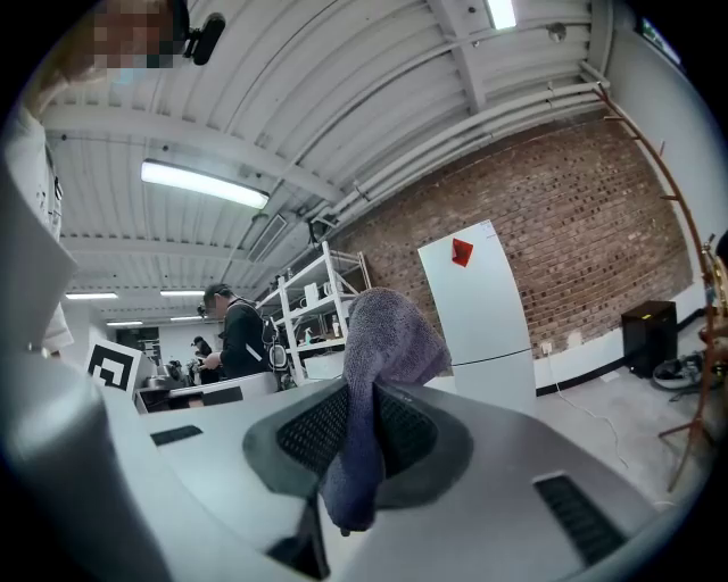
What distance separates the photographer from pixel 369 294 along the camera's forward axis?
0.118 meters

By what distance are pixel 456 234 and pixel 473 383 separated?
3.258 ft

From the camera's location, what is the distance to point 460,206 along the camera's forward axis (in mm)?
1527

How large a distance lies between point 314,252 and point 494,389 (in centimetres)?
282.4

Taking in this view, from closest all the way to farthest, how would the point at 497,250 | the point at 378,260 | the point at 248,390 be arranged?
1. the point at 248,390
2. the point at 497,250
3. the point at 378,260

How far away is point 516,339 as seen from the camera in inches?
32.13

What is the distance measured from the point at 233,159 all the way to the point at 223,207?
902 millimetres

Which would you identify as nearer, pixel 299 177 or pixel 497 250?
pixel 497 250

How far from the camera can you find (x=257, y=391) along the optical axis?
0.137 metres

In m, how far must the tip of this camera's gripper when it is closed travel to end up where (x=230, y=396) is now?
0.113

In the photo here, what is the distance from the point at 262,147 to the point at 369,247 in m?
1.647

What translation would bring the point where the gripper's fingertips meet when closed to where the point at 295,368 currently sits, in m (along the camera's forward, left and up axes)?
(1.938, 0.862, -0.919)

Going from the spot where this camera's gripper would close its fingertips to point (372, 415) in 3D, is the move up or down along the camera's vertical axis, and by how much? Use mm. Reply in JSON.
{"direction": "down", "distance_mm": 23}

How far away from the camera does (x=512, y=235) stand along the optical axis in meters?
1.255

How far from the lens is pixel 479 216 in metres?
1.424

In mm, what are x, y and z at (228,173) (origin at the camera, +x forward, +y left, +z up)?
(1317, 1414, 1268)

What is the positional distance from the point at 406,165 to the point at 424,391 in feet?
6.837

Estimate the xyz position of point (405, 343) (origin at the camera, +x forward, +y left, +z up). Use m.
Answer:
(0.109, -0.028, -0.033)

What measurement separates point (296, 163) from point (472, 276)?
2.027 meters

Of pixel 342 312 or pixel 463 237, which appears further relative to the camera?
pixel 342 312

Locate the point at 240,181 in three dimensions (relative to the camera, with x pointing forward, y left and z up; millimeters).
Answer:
(1481, 1357, 1253)

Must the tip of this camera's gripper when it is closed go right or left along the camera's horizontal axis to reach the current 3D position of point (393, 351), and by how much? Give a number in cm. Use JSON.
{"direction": "right", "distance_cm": 2.6}

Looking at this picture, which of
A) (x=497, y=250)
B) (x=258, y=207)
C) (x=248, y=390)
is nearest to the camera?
(x=248, y=390)

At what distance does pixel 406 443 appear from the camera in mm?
71

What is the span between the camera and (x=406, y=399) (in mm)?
79

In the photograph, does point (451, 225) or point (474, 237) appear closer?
point (474, 237)

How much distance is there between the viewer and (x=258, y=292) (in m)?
4.128
